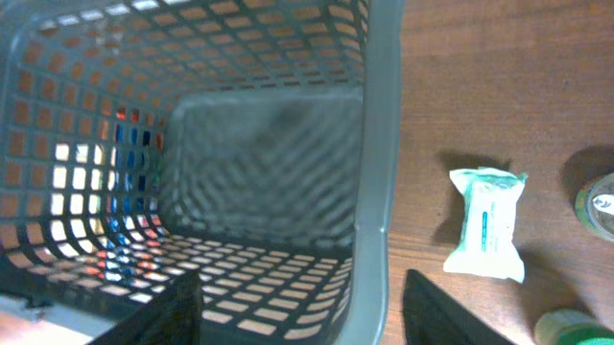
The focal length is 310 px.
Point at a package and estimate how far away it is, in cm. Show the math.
Position in the image: (484, 257)
Opposite edges: (483, 275), (491, 167)
Size in pixels = sqrt((491 - 483)^2 + (275 - 167)^2) = 108 px
Physical size: about 12.3 cm
Distance from the camera = focal length * physical size / size in pixels = 310 * 12.3 / 108 = 35.3 cm
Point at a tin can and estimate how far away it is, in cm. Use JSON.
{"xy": [596, 219], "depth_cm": 31.6}
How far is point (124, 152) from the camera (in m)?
0.461
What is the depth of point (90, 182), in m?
0.419
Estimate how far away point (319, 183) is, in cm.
43.1
